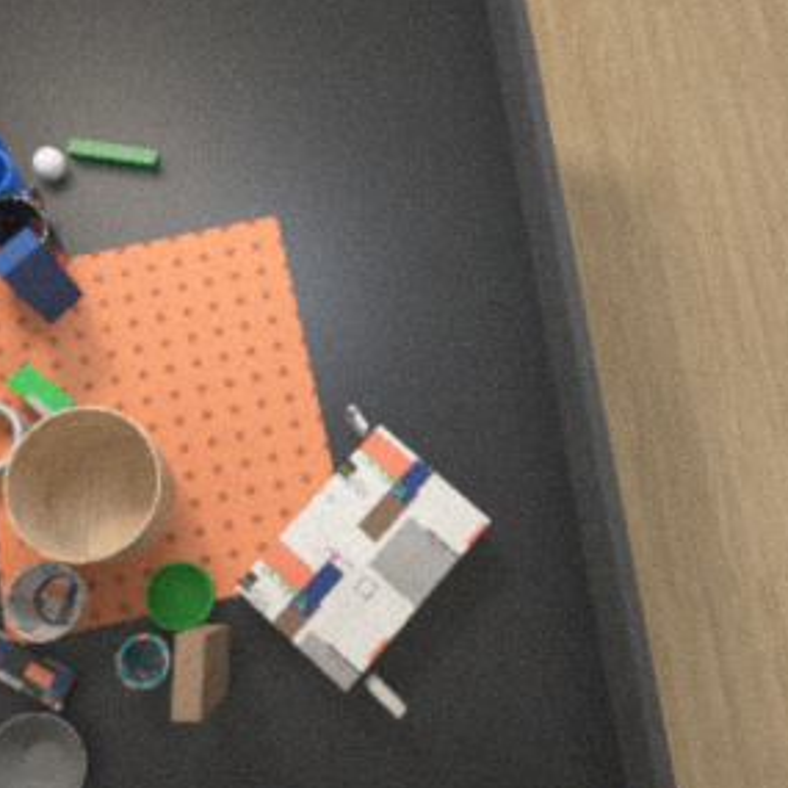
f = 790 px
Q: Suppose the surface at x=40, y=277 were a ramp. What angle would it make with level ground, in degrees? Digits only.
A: 90
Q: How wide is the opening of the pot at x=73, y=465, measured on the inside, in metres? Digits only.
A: 0.17
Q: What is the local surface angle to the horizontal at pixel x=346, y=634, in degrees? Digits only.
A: 0
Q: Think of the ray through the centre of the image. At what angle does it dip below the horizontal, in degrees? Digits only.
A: 75
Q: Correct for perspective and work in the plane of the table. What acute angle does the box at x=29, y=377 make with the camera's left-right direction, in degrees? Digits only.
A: 39
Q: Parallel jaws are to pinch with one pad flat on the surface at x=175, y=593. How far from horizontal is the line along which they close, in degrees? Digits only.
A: 89
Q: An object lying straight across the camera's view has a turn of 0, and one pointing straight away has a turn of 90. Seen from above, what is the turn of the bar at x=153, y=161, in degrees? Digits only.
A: 8
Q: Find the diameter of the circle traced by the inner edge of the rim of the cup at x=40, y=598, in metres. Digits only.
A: 0.09
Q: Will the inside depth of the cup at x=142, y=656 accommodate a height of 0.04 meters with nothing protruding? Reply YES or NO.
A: YES.
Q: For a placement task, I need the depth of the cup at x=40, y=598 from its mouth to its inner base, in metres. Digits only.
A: 0.07
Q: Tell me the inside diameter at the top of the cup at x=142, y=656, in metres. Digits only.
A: 0.05
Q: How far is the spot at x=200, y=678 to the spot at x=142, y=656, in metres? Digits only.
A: 0.23
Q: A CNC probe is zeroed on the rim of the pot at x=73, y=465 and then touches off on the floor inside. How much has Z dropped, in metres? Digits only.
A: 0.13
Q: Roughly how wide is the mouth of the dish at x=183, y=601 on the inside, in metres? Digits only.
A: 0.07
